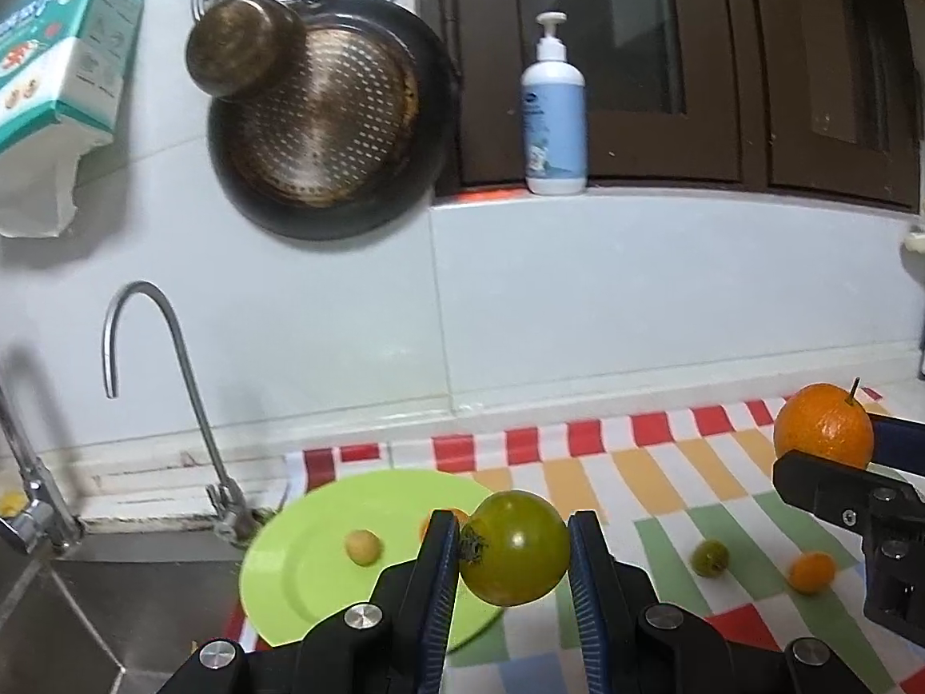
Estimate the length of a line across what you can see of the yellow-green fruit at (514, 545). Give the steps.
Real span: about 2.8 cm
Edges: (514, 490), (514, 605)
Apparent span = 605 - 490 = 115 px
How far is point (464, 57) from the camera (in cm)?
41.1
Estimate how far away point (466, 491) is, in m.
0.411
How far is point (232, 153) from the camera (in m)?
0.324
